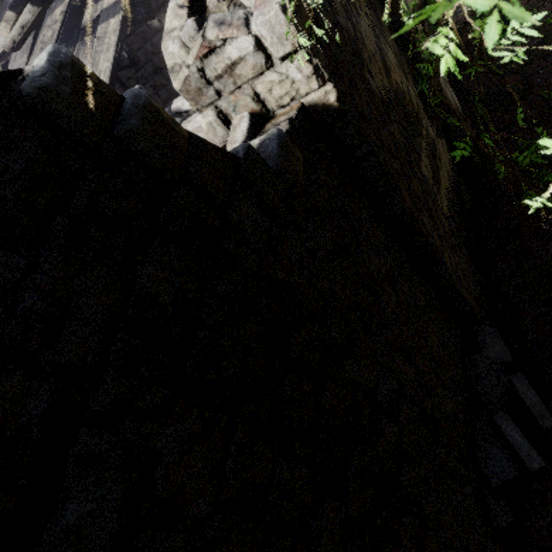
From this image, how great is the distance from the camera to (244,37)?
384 cm

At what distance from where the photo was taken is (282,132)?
143 inches

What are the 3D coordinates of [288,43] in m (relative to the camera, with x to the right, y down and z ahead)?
(0.13, -1.88, 3.78)

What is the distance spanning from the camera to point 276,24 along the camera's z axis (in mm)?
3661

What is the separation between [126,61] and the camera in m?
8.69

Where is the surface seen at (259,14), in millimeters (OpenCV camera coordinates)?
(-95, -2018, 3647)

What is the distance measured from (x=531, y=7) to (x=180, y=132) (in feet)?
47.7

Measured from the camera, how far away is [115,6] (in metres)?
9.12

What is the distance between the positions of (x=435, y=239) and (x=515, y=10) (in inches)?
212

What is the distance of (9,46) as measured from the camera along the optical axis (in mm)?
9070

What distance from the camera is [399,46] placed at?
8200mm

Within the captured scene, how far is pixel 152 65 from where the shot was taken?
50.6ft

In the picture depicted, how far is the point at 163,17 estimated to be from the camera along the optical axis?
46.3 ft

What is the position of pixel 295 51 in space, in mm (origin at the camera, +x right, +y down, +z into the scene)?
(189, -1849, 3841)
